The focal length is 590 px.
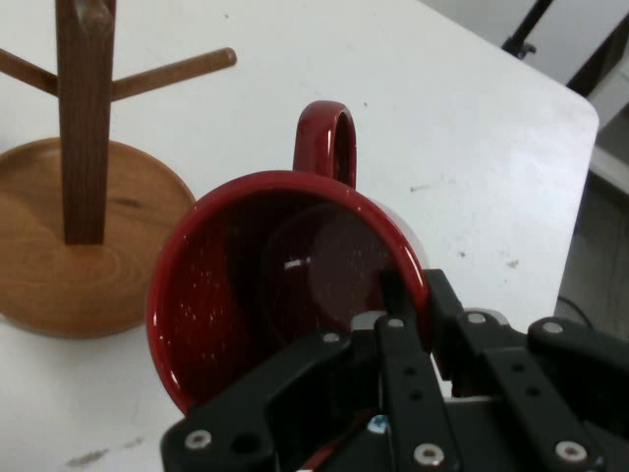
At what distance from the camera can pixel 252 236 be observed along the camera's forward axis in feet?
0.781

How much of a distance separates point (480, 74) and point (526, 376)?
591 millimetres

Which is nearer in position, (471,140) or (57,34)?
(57,34)

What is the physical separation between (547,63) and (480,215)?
0.732 m

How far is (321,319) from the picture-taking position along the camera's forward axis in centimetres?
24.9

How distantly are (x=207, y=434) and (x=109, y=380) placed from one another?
0.260m

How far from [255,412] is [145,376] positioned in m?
0.258

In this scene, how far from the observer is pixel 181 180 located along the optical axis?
42.1cm

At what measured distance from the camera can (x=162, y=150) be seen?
17.76 inches

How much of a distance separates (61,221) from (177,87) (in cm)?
17.3

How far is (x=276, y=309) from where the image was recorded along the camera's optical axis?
253 mm

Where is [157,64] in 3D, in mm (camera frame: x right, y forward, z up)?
(-132, 502, 143)

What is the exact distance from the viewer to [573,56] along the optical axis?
109.7cm

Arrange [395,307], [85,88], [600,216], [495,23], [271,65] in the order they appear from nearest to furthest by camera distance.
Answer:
1. [395,307]
2. [85,88]
3. [271,65]
4. [495,23]
5. [600,216]

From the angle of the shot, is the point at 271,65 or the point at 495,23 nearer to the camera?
the point at 271,65

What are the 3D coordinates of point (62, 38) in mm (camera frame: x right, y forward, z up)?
(-103, 246, 80)

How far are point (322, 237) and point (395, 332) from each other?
10.8 cm

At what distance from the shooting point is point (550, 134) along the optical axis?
633 millimetres

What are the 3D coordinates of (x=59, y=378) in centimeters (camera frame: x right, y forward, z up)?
(-14.4, 33.7, -8.0)

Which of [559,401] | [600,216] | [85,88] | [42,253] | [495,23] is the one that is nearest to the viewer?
[559,401]

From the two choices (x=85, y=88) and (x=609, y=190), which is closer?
(x=85, y=88)

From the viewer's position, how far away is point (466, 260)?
488 mm

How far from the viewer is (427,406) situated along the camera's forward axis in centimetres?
10.8
